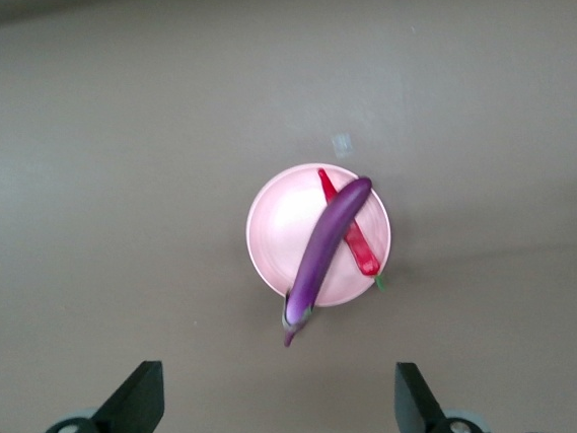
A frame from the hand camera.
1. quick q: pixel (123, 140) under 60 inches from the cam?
Yes
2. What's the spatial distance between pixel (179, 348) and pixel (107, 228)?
9 inches
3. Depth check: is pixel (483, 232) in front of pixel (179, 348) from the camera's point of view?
Yes
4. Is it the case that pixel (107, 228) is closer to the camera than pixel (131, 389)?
No
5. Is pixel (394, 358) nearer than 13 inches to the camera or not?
No
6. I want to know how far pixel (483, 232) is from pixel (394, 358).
9 inches
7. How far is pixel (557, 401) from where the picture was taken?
21 inches
